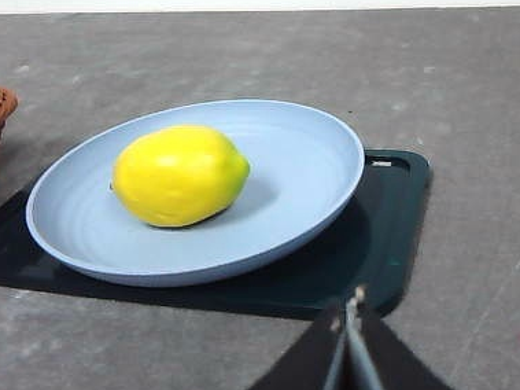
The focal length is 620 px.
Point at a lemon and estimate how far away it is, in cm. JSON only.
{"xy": [179, 175], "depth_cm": 33.7}
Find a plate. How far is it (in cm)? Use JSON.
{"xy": [303, 154], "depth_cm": 41.4}
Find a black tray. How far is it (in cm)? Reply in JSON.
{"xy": [368, 247], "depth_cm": 34.4}
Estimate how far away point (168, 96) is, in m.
0.559
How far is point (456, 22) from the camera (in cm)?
67.0
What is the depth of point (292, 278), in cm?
32.8
